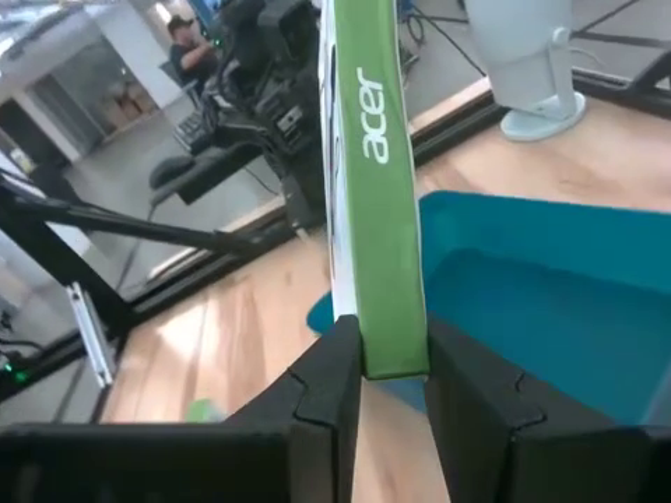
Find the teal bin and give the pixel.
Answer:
(571, 302)

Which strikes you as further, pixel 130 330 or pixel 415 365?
pixel 130 330

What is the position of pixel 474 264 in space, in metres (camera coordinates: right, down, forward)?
(0.135, 0.013, 0.438)

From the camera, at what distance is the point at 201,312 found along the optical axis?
635 mm

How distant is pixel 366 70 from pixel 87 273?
65.7cm

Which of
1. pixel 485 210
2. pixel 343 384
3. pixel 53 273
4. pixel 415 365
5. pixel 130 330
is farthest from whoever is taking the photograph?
pixel 130 330

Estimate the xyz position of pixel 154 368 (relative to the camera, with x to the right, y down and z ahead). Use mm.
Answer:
(-231, 149, 583)

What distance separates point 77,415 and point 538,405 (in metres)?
0.662

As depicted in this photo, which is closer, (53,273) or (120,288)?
(53,273)

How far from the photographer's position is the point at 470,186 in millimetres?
547

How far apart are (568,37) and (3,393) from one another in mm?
913

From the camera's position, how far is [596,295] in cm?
34.6

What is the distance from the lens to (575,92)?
0.563 m

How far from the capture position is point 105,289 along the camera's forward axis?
667 millimetres

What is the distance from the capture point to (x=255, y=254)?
2.221 ft

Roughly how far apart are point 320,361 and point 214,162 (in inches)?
37.73

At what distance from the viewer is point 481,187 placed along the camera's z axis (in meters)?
0.533

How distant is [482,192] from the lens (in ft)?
1.728
